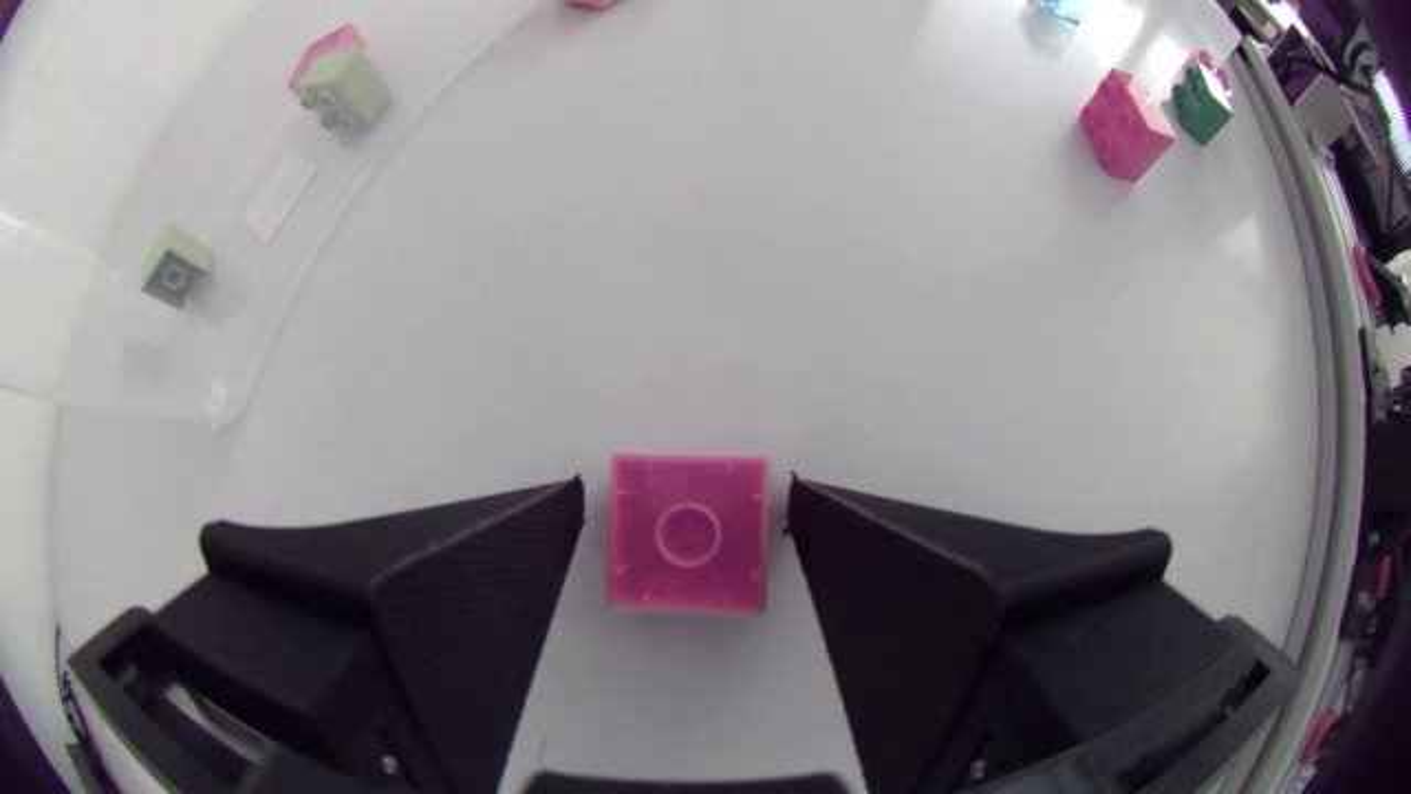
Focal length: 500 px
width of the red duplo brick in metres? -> about 0.032 metres
